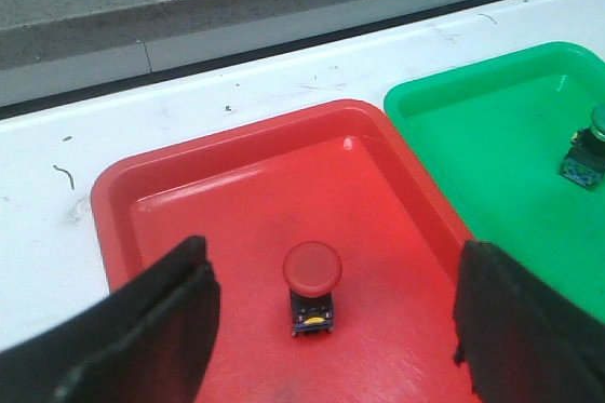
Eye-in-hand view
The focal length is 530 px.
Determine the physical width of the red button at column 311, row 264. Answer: About 36 mm
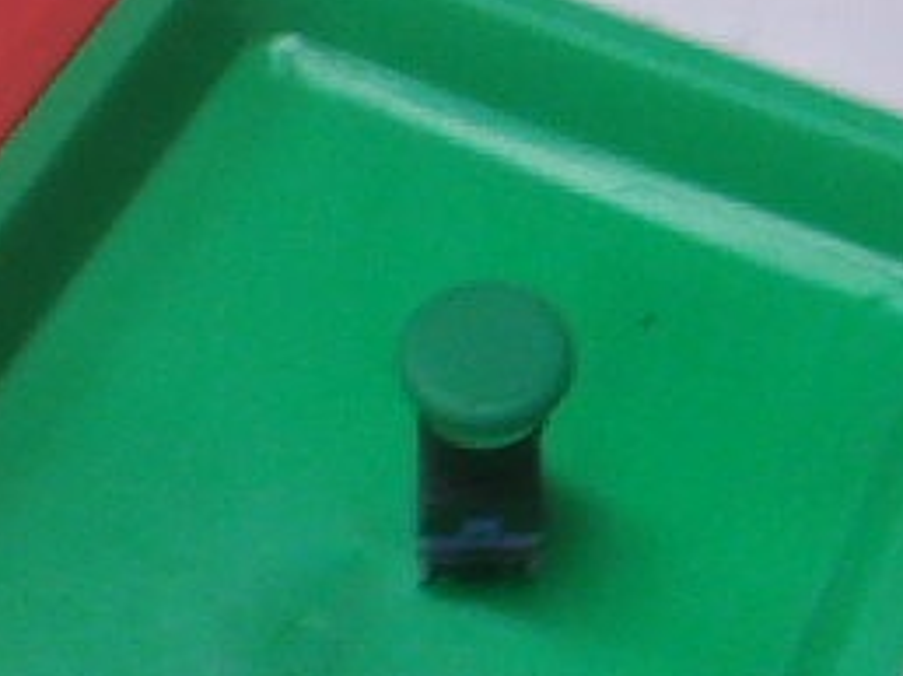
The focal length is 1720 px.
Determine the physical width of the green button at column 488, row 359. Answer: About 35 mm
